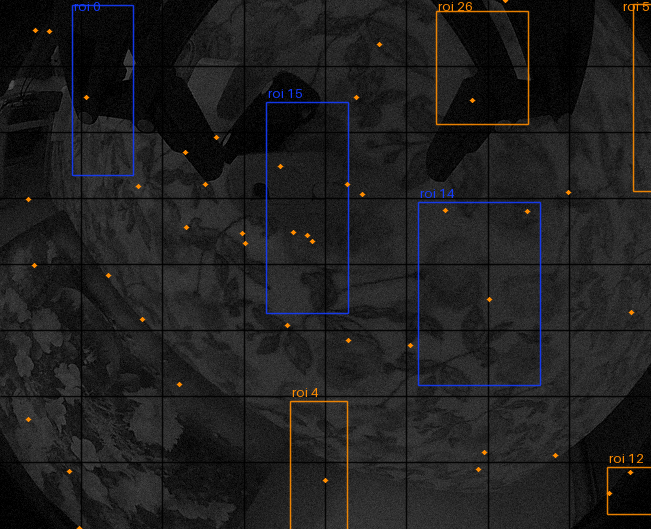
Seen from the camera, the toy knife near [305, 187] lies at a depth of 0.139 meters.
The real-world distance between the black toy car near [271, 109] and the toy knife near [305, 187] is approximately 0.050 meters.
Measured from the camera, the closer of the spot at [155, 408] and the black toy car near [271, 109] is the black toy car near [271, 109].
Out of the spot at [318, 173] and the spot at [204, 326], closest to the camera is the spot at [318, 173].
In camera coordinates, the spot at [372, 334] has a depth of 0.180 meters.
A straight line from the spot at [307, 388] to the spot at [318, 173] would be 0.197 meters long.
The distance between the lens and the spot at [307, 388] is 0.217 meters.
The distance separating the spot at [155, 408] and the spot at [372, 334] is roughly 0.267 meters.
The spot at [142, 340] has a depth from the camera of 0.249 meters.
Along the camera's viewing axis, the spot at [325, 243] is 0.165 meters out.
